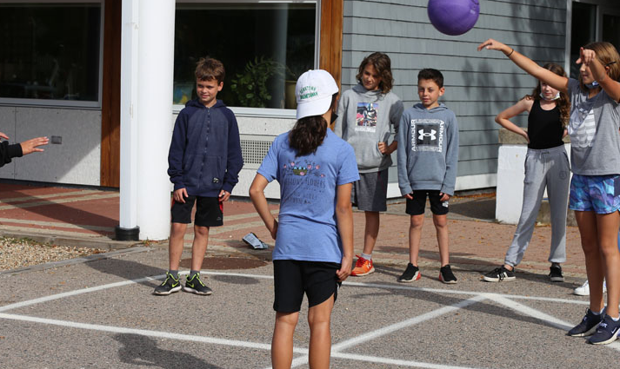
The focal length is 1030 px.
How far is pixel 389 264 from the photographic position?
9618 mm

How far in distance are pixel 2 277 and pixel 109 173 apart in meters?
6.65

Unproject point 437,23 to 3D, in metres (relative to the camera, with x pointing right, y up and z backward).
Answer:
(1.00, 1.26, -8.05)

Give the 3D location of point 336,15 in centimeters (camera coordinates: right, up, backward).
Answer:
(35, 223, -1352)

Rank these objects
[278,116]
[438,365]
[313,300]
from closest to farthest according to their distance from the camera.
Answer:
[313,300], [438,365], [278,116]

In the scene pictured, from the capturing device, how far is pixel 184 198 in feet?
25.9

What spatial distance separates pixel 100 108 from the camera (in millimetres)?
15263

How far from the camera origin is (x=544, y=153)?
8750mm

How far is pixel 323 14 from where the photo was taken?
44.8 feet

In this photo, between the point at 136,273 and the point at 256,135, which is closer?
the point at 136,273

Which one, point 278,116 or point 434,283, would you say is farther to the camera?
point 278,116

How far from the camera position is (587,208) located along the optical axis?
6.72 meters

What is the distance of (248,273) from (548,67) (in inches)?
122

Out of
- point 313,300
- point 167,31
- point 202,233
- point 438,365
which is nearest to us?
point 313,300

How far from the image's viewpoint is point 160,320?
708cm

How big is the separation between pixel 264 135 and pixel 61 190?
334 centimetres

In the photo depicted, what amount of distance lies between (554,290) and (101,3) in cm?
925

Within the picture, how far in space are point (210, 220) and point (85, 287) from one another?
1.18 m

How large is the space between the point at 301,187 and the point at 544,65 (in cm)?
420

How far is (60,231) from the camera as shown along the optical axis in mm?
11045

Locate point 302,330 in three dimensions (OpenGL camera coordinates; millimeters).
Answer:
(-52, -975, -6868)

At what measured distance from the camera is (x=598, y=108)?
6693mm

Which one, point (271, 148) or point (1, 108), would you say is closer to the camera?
point (271, 148)
